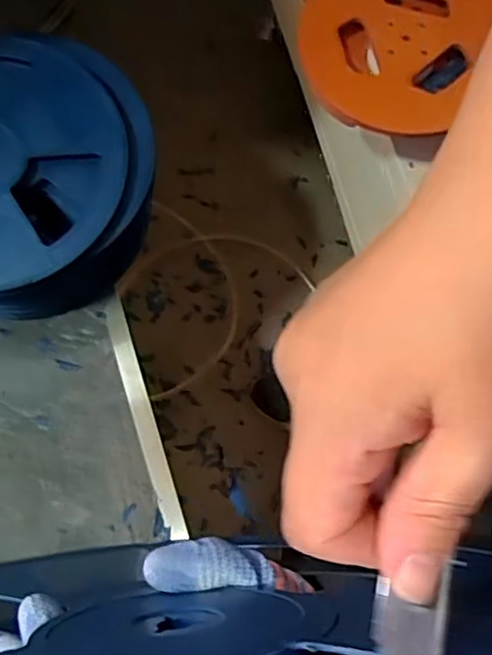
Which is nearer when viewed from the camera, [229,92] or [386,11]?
[386,11]

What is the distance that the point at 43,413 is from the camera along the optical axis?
82.4 cm

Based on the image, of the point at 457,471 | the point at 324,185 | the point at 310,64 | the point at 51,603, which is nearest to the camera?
the point at 457,471

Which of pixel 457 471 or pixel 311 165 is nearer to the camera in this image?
pixel 457 471

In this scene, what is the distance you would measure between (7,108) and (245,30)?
81.9 cm

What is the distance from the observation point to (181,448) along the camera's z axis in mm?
1219

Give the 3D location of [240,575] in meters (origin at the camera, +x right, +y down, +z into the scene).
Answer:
(-0.002, 0.102, 0.273)

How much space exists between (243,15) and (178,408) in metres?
0.841

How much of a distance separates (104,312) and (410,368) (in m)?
0.741

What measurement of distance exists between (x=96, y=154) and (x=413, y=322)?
2.248ft

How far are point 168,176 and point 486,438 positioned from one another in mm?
1282

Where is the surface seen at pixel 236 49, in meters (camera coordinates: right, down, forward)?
(-0.021, -0.562, 1.466)

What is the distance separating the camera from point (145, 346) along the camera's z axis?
4.186 ft

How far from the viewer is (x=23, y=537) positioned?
2.520ft

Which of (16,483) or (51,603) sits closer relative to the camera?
(51,603)

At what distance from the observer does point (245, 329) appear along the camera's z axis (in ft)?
4.246

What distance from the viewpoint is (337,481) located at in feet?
0.584

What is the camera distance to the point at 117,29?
1484 mm

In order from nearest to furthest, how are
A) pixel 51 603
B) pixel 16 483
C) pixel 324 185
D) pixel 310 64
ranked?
pixel 51 603 < pixel 16 483 < pixel 310 64 < pixel 324 185

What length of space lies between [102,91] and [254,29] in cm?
76.9

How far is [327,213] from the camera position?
138.0 centimetres

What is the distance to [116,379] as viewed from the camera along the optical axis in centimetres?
84.9

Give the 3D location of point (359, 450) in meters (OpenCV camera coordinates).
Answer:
(0.029, 0.032, 0.173)
